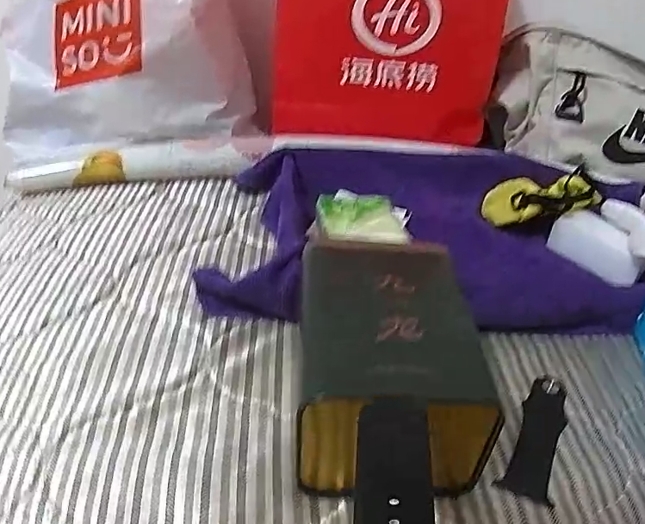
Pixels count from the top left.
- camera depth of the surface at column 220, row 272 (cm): 30.5
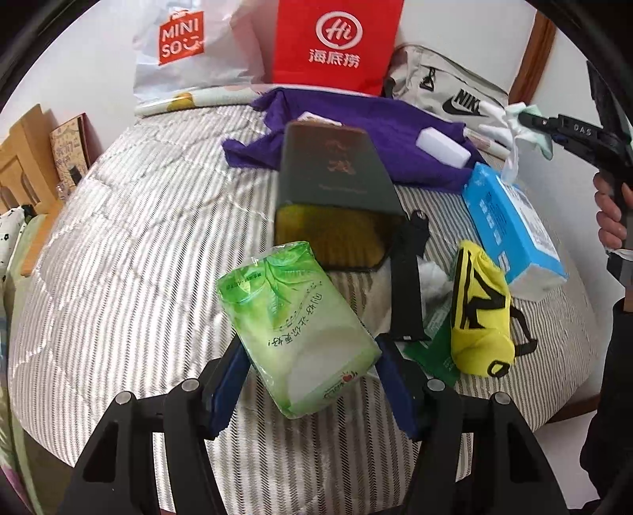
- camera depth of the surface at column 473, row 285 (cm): 16.3
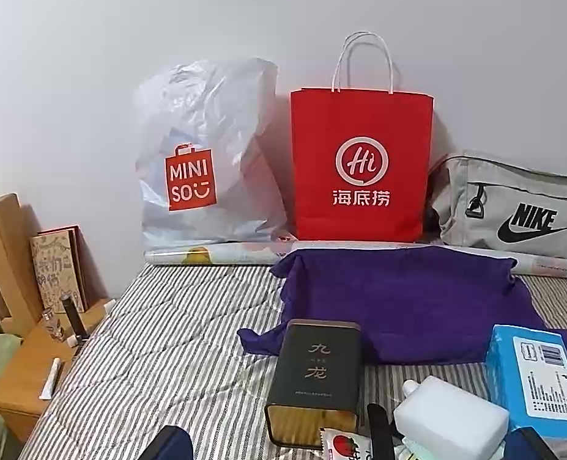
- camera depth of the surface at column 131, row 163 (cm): 77.0
